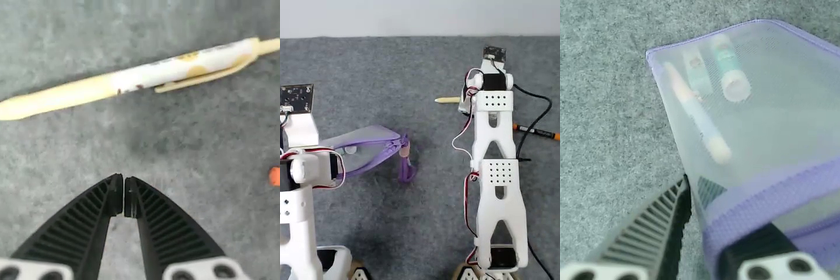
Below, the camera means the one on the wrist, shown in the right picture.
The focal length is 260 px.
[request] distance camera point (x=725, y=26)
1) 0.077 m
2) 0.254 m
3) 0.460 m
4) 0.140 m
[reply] 2
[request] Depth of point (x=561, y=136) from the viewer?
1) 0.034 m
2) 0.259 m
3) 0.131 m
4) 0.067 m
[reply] 2
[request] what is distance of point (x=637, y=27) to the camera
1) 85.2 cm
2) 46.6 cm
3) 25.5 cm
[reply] 3
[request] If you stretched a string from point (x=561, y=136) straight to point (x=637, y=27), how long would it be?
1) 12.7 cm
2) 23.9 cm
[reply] 1
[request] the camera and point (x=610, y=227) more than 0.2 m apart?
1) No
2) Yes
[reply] 2
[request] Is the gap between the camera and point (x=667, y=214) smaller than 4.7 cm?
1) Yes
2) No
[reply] 2
